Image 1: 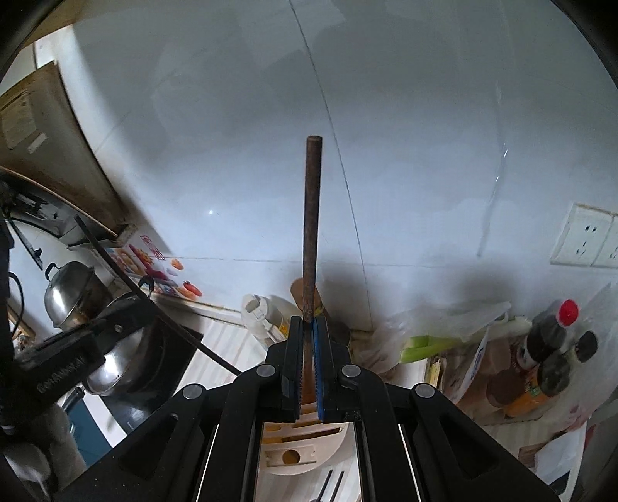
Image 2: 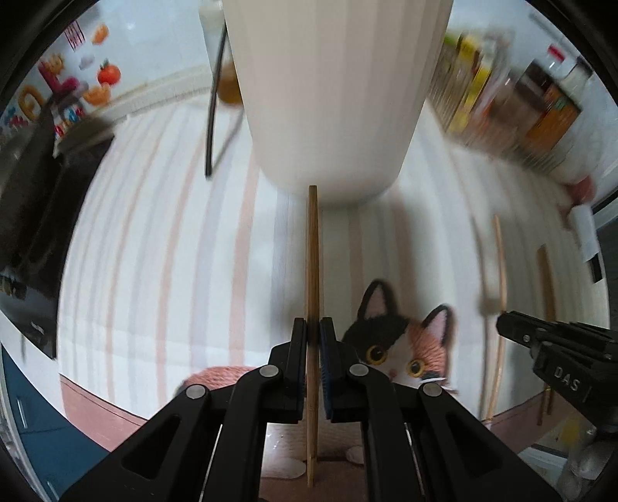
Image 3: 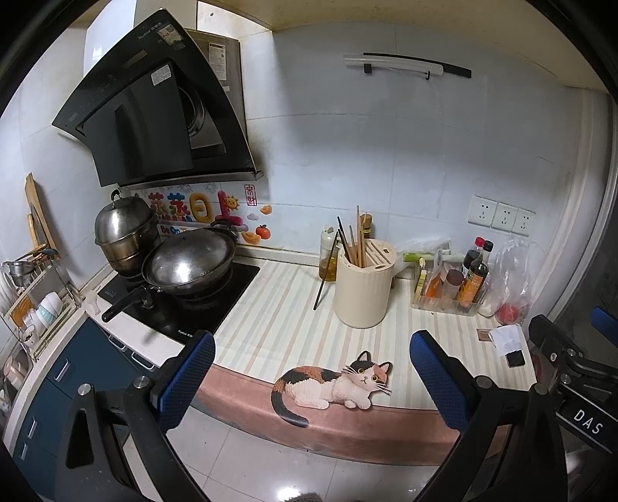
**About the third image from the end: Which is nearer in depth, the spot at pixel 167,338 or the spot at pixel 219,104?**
The spot at pixel 219,104

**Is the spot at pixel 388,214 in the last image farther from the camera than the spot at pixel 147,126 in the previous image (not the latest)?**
Yes

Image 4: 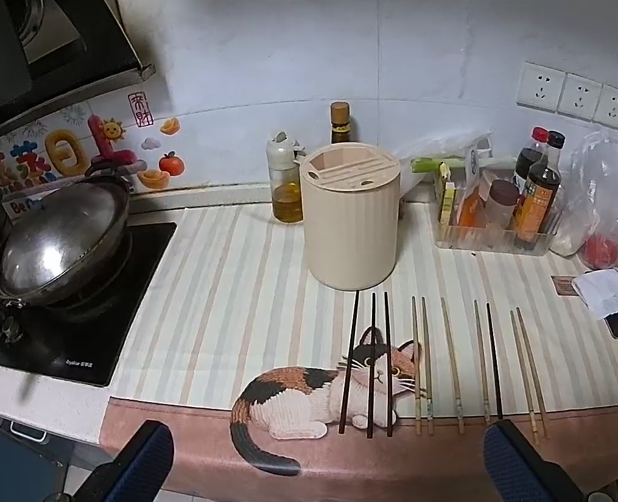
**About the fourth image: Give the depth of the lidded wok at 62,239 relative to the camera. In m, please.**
0.570 m

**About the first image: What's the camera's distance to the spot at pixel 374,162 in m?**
0.195 m

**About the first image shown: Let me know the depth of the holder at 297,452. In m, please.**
0.185 m

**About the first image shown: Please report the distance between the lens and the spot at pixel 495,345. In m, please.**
0.263 m

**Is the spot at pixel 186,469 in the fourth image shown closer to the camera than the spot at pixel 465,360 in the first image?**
No

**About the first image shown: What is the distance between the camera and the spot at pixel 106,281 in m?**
0.874 m

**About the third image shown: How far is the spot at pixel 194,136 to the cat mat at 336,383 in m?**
0.790 m

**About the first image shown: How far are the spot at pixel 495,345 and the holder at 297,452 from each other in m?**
0.312 m

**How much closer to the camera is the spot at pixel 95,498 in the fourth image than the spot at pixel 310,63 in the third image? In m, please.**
0.407 m

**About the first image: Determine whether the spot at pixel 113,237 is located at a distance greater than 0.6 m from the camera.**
No

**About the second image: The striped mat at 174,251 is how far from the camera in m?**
0.205 m

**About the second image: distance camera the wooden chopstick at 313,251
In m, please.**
0.136 m

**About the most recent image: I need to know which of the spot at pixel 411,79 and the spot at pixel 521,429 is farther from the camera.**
The spot at pixel 411,79

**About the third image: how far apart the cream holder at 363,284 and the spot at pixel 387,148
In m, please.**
0.374 m

